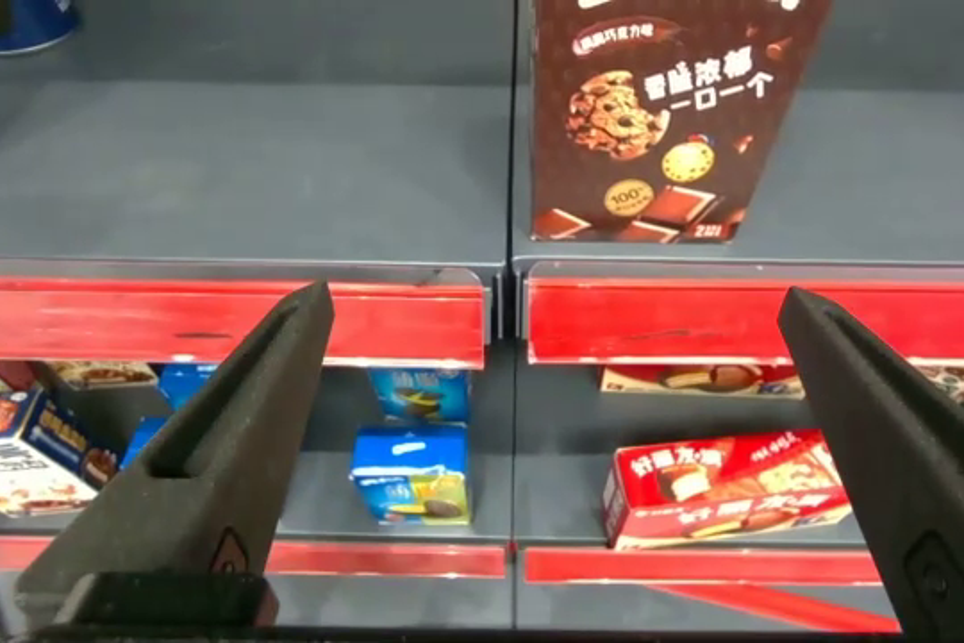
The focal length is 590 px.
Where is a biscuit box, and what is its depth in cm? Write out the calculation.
Location: (666, 74)
Edges: (534, 121), (781, 121)
Apparent span = 781 − 534 = 247 px
Real span ≈ 8.8 cm
Distance from the camera = focal length × real span ÷ apparent span = 590 × 8.8 ÷ 247 = 21.0 cm
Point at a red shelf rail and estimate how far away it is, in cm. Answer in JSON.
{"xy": [138, 320], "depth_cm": 25.7}
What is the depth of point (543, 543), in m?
0.567
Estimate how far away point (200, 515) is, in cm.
7.2
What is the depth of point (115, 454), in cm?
57.7
